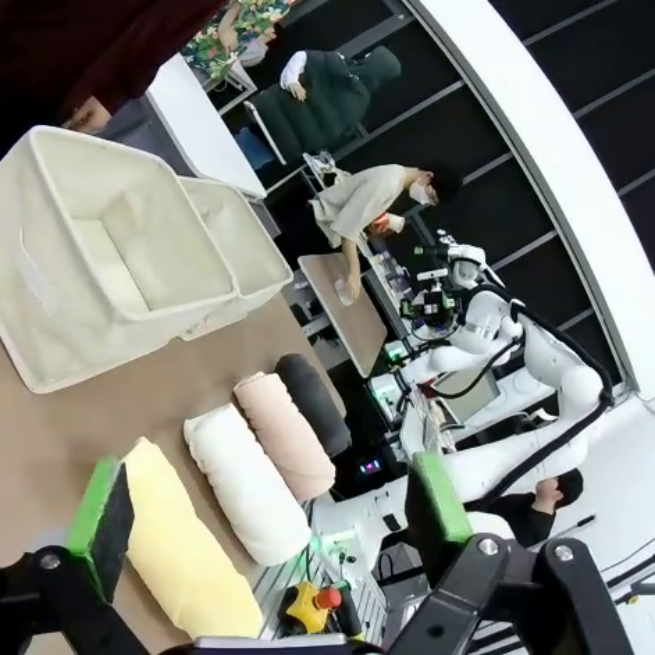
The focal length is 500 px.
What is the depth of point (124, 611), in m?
0.399
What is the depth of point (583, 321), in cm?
422.5
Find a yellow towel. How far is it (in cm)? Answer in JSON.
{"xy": [181, 561], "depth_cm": 42.7}
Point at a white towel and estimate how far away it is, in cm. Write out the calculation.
Position in the image: (267, 519)
Edges: (220, 501), (274, 467)
Apparent span = sqrt((274 - 220)^2 + (501 - 467)^2) = 64 px
True span ≈ 7.9 cm
Distance = focal length * true span / apparent span = 500 * 7.9 / 64 = 61.7 cm
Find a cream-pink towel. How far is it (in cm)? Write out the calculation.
Position in the image: (288, 440)
Edges: (249, 378), (322, 493)
Apparent span = sqrt((322 - 249)^2 + (493 - 378)^2) = 136 px
True span ≈ 21.3 cm
Distance = focal length * true span / apparent span = 500 * 21.3 / 136 = 78.3 cm
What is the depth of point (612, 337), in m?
4.049
